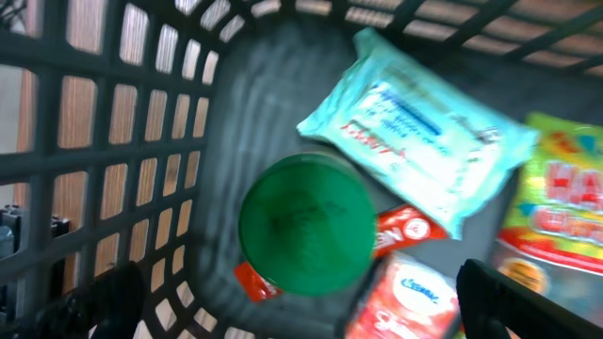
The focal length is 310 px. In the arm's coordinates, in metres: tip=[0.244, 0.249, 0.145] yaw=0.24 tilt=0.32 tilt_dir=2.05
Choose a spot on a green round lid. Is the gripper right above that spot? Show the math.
Green round lid: pixel (303, 225)
Where the gripper would land: (308, 228)
Error right in the picture ≈ -0.002 m
Error up in the picture ≈ 0.001 m
Picture right, in the arm's axes = (cos(yaw), sin(yaw)) = (cos(0.24), sin(0.24)) = (0.971, 0.238)
Picture up, in the arm's axes = (-sin(yaw), cos(yaw)) = (-0.238, 0.971)
Move = error right × picture right + error up × picture up = -0.002 × (0.971, 0.238) + 0.001 × (-0.238, 0.971) = (-0.002, 0.000) m
Goal = tip + move = (0.244, 0.249) + (-0.002, 0.000) = (0.242, 0.249) m
Length of the move = √((-0.002)² + 0.000²) = 0.002 m
Lined up (within 0.02 m)? 0.002 < 0.02, so yes
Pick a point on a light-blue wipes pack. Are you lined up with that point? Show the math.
Light-blue wipes pack: pixel (419, 124)
Where the gripper would land: (308, 228)
Error right in the picture ≈ 0.062 m
Error up in the picture ≈ 0.049 m
Picture right, in the arm's axes = (cos(yaw), sin(yaw)) = (cos(0.24), sin(0.24)) = (0.971, 0.238)
Picture up, in the arm's axes = (-sin(yaw), cos(yaw)) = (-0.238, 0.971)
Move = error right × picture right + error up × picture up = 0.062 × (0.971, 0.238) + 0.049 × (-0.238, 0.971) = (0.049, 0.062) m
Goal = tip + move = (0.244, 0.249) + (0.049, 0.062) = (0.293, 0.311) m
Length of the move = √(0.049² + 0.062²) = 0.079 m
Lined up (within 0.02 m)? 0.079 ≥ 0.02, so no
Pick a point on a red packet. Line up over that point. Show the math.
Red packet: pixel (415, 297)
Where the gripper would land: (308, 228)
Error right in the picture ≈ 0.069 m
Error up in the picture ≈ -0.065 m
Picture right, in the arm's axes = (cos(yaw), sin(yaw)) = (cos(0.24), sin(0.24)) = (0.971, 0.238)
Picture up, in the arm's axes = (-sin(yaw), cos(yaw)) = (-0.238, 0.971)
Move = error right × picture right + error up × picture up = 0.069 × (0.971, 0.238) + (-0.065) × (-0.238, 0.971) = (0.082, -0.047) m
Goal = tip + move = (0.244, 0.249) + (0.082, -0.047) = (0.326, 0.202) m
Length of the move = √(0.082² + (-0.047)²) = 0.095 m
Already lined up (within 0.02 m)? 0.095 ≥ 0.02, so no
